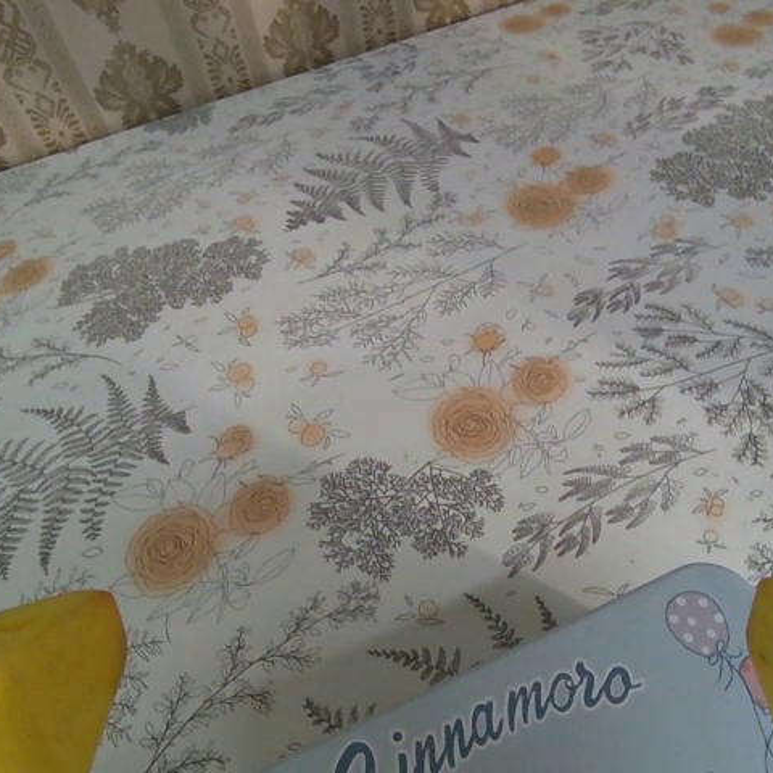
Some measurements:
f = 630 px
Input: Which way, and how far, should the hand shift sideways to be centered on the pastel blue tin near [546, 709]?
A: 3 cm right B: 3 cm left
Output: A
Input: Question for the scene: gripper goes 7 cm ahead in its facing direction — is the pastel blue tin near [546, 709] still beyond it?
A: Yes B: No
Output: B
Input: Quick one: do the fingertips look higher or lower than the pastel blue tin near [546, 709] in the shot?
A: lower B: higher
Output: B
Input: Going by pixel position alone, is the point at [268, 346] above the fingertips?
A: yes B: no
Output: A
